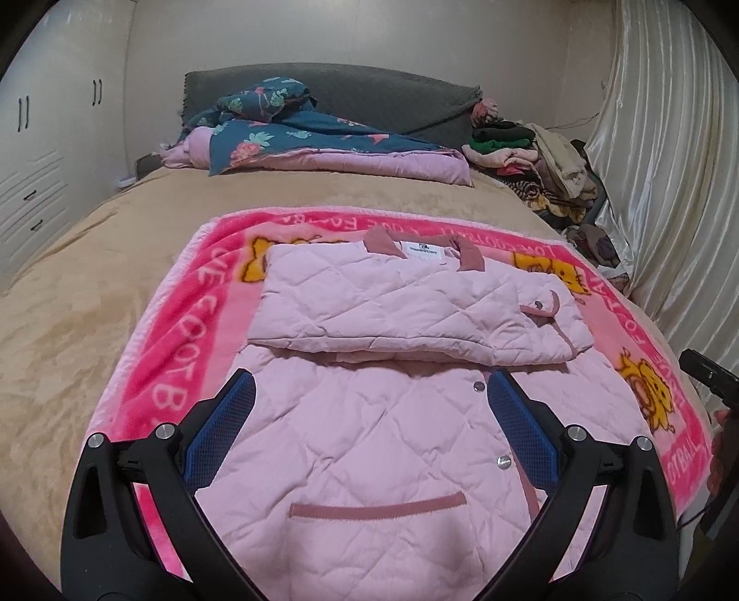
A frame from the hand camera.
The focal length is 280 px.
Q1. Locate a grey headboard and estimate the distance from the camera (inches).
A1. (370, 93), 61.7 inches

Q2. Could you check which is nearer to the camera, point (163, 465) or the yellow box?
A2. no yellow box in view

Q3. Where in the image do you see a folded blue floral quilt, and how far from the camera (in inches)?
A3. (314, 138), 43.7 inches

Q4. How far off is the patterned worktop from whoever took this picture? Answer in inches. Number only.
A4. no patterned worktop in this image

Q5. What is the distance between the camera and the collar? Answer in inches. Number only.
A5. 21.4

